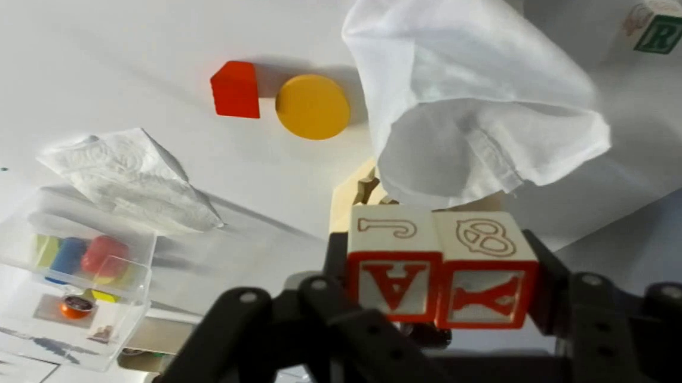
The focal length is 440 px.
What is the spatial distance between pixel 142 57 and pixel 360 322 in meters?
0.393

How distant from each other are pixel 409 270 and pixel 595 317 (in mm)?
55

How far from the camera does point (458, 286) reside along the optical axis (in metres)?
0.141

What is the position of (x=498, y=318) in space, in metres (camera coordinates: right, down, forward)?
(0.053, 0.043, 0.146)

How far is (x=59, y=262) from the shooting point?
21.97 inches

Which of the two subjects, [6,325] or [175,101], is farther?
[6,325]

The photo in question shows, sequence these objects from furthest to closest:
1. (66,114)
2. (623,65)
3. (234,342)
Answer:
(66,114) → (623,65) → (234,342)

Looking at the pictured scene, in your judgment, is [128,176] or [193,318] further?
[193,318]

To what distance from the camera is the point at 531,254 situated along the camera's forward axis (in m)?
0.138

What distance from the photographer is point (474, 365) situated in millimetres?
91

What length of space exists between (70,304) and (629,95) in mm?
806

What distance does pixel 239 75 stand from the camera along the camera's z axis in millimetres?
392

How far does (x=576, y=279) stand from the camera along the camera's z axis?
0.398 ft

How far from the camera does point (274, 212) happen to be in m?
0.569

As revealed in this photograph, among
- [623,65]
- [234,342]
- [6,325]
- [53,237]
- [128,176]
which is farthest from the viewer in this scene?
[6,325]

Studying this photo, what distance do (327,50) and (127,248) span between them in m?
0.412

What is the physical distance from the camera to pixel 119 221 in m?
0.595

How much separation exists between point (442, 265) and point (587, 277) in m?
0.041

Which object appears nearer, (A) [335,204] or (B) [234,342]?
(B) [234,342]

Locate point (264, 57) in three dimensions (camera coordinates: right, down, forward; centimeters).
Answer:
(-6.9, -12.1, 40.0)

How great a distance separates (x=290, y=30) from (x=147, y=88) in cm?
16.0

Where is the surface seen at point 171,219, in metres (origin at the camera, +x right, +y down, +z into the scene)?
(-0.223, 0.038, 0.582)

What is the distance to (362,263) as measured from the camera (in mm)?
138
